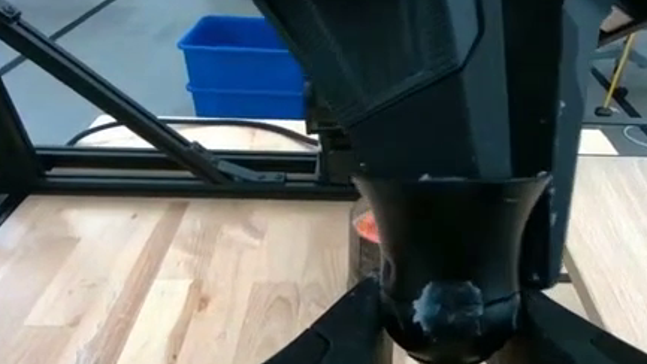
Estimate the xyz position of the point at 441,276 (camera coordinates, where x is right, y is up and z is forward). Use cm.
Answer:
(1.9, -1.5, 7.5)

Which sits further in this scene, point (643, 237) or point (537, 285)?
point (643, 237)

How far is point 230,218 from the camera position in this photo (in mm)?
554

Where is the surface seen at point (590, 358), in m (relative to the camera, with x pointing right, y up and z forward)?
(0.035, -0.023, 0.057)

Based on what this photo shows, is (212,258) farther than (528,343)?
Yes

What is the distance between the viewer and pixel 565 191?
0.271ft

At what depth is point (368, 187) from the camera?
0.08 meters

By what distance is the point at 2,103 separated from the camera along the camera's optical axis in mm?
542

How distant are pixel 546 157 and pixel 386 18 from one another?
0.122 feet

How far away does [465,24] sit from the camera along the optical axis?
70 millimetres

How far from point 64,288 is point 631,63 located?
11.367 feet

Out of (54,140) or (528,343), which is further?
(54,140)

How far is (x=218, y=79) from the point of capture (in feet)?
7.45

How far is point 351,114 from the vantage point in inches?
3.30

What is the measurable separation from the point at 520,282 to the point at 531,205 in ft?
0.05

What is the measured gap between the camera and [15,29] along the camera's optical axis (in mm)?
487

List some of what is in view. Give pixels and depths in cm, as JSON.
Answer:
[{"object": "held candle stick holder", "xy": [447, 284], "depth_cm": 7.5}]

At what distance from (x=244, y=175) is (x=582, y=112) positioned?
1.665ft
